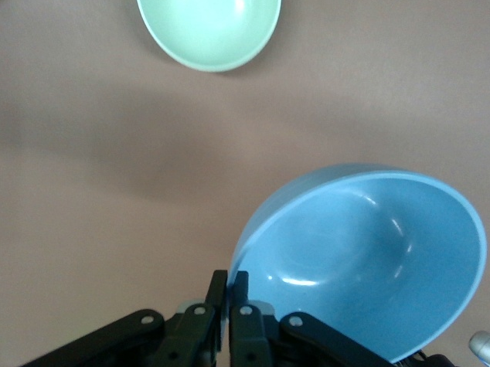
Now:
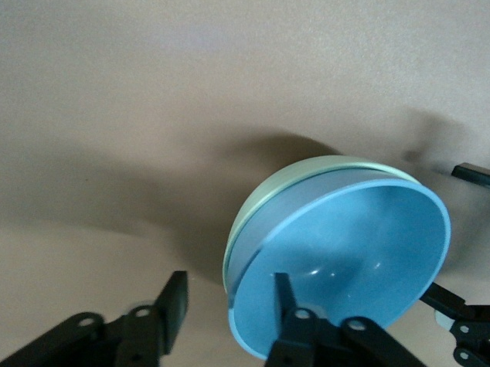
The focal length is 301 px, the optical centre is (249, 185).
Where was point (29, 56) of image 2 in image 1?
[210, 224]
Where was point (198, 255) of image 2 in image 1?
hidden
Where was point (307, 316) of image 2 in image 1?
on the gripper
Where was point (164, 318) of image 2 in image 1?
on the gripper
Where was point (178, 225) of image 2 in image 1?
hidden
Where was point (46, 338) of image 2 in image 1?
on the gripper
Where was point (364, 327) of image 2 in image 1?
on the gripper
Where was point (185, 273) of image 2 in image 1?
on the gripper
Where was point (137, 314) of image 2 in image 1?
on the gripper
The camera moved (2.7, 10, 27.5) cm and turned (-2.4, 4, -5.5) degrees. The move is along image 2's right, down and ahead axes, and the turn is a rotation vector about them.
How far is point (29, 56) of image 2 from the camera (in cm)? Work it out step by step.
Same point in image 1: (210, 224)
Lens distortion: small
Without the rotation = (210, 224) rotated by (2.4, -4, 5.5) degrees = (186, 207)
Parallax in x = 186 − 29 = 157 px
Pixels from centre = 186 − 249 = -63 px
Depth = (focal length × move right − pixels from centre × move ahead) ÷ parallax = (301 × 2.7 − (-63) × 27.5) ÷ 157 = (812.7 − (-1732.5)) ÷ 157 = 2545.2 ÷ 157 = 16.2 cm
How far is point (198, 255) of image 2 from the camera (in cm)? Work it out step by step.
Same point in image 1: hidden, so can't triangulate
Depth ≈ 23.0 cm
